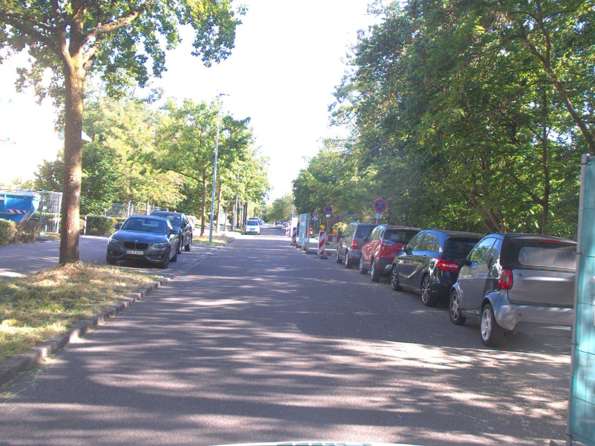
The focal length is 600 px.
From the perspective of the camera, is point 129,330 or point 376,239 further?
point 376,239

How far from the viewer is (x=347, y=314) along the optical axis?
10.3 meters

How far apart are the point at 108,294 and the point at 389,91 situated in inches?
592

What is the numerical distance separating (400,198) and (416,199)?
0.88 metres

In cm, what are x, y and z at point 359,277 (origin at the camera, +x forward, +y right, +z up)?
(1806, 187, -155)

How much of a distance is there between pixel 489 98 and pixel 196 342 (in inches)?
515

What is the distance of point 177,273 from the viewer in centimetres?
1677

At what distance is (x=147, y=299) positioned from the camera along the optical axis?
1148cm

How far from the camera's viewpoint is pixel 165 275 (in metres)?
15.8

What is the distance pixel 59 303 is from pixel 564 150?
681 inches

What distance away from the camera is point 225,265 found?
20.4 m

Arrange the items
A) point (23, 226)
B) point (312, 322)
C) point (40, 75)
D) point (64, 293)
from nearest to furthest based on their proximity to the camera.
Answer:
1. point (312, 322)
2. point (64, 293)
3. point (40, 75)
4. point (23, 226)

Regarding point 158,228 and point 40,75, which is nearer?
point 40,75

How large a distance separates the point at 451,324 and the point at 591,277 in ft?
20.1

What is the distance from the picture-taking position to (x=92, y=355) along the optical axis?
6749 millimetres

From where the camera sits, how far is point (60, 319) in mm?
8173

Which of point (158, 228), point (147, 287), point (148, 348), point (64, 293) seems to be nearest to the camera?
point (148, 348)

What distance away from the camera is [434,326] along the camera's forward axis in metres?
9.56

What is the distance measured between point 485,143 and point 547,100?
300 cm

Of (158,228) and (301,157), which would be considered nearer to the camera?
(158,228)

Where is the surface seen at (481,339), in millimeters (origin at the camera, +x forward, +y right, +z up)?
(8697, 2656, -1608)

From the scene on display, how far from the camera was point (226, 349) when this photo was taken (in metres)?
7.22

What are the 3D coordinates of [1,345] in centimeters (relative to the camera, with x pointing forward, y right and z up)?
(644, -318, -125)
